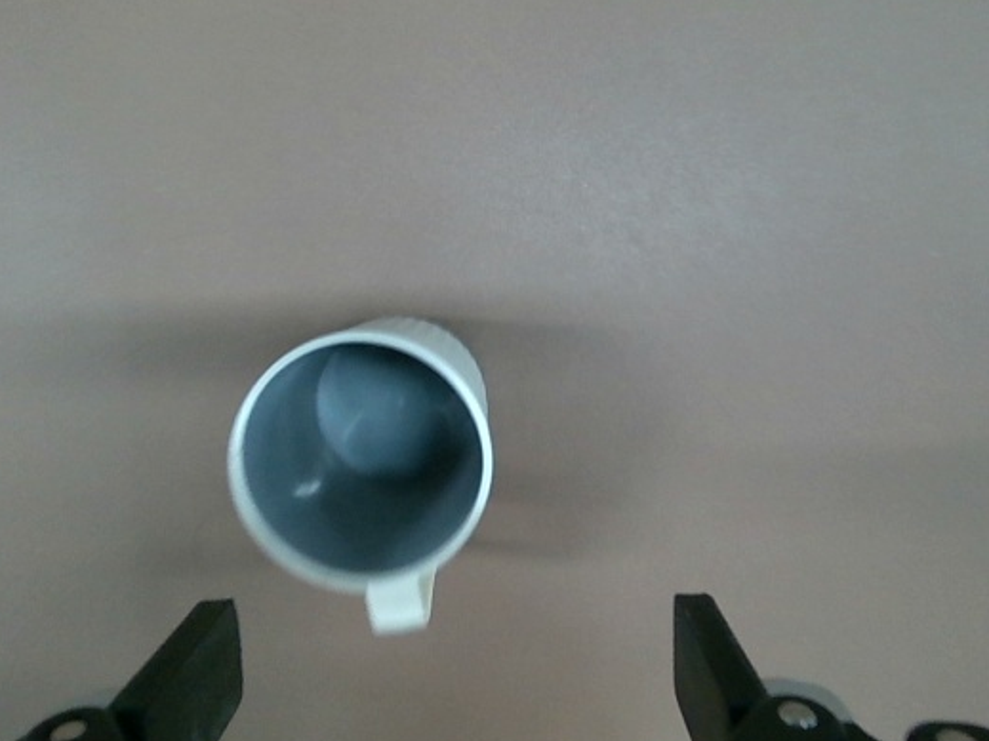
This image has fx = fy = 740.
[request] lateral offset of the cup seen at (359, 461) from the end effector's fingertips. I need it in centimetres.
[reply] Something like 5.4 cm to the left.
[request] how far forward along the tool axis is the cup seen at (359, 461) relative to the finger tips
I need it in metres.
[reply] Around 0.169 m to go.
